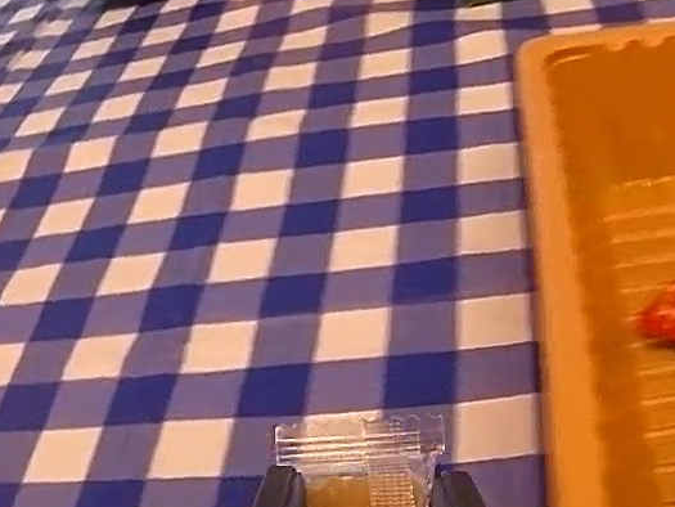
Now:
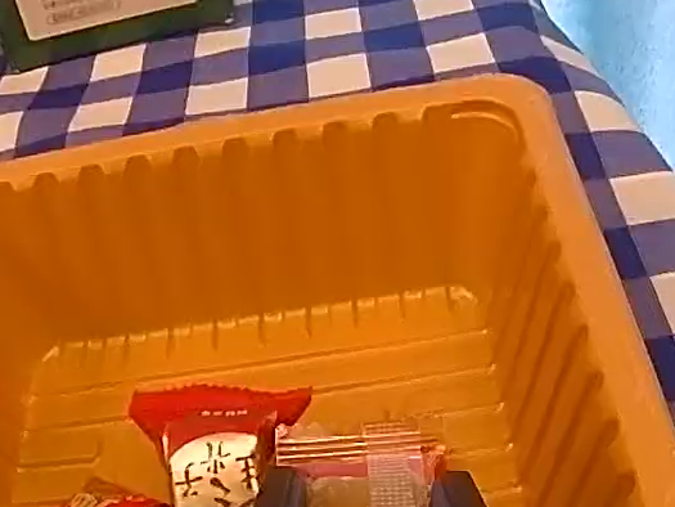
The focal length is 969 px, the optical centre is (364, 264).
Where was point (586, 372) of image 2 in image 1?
out of view
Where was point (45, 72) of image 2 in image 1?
[499, 6]
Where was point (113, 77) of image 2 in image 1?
[569, 11]
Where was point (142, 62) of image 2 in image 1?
[590, 1]
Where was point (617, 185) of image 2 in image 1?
out of view
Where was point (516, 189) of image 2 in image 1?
out of view
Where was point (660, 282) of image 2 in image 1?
out of view
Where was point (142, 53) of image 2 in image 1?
out of view
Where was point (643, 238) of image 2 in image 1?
out of view
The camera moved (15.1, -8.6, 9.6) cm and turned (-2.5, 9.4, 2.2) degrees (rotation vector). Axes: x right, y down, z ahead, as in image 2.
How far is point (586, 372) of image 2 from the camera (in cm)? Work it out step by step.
Same point in image 1: out of view, so can't triangulate
Depth ≈ 22.2 cm
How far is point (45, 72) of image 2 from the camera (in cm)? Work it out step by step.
Same point in image 1: (499, 6)
Lens distortion: too large to triangulate
Depth ≈ 48.8 cm
